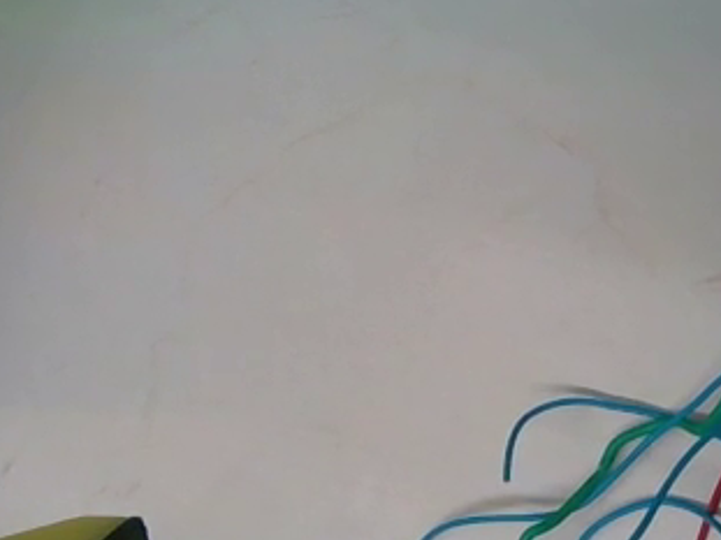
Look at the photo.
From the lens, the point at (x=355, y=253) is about 31.5 centimeters away.
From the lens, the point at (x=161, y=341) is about 37.3 centimeters away.
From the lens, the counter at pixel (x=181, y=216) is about 37.9 centimeters away.
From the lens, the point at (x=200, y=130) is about 38.1 centimeters away.
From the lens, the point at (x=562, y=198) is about 26.6 centimeters away.
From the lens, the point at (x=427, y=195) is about 29.9 centimeters away.
